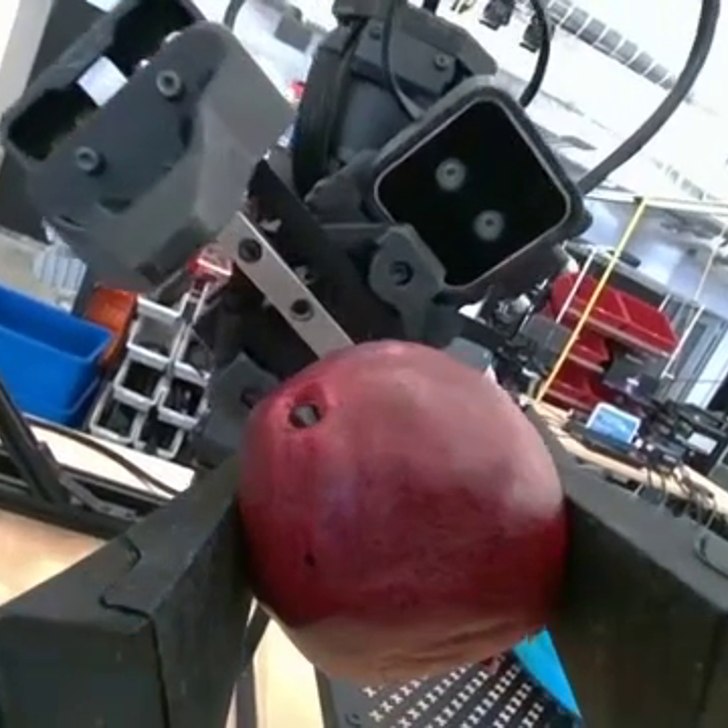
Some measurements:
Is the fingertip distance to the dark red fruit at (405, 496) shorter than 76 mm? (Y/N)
Y.
